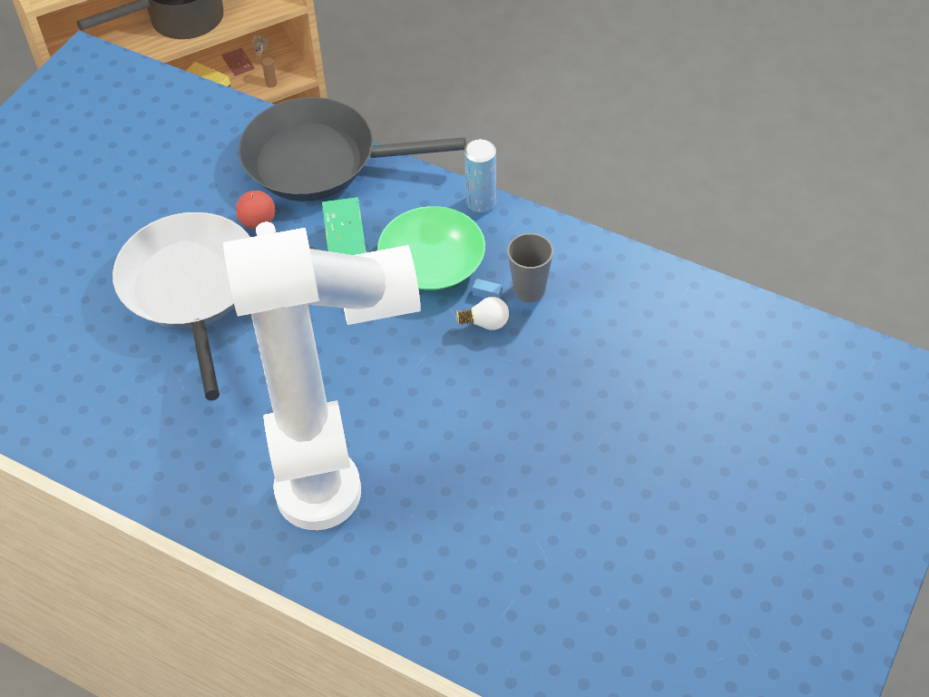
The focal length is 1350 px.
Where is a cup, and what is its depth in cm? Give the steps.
Location: (530, 265)
Edges: (530, 233), (530, 301)
Size in pixels = 301 - 233 = 68 px
Real size ≈ 11.2 cm
Distance from the camera = focal length · real size / size in pixels = 1350 · 11.2 / 68 = 222.4 cm
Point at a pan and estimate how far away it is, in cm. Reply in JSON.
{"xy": [317, 148], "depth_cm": 245.7}
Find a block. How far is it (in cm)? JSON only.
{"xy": [486, 289], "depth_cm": 223.2}
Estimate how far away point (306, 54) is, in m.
3.247
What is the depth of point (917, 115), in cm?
376.4
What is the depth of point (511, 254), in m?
2.196
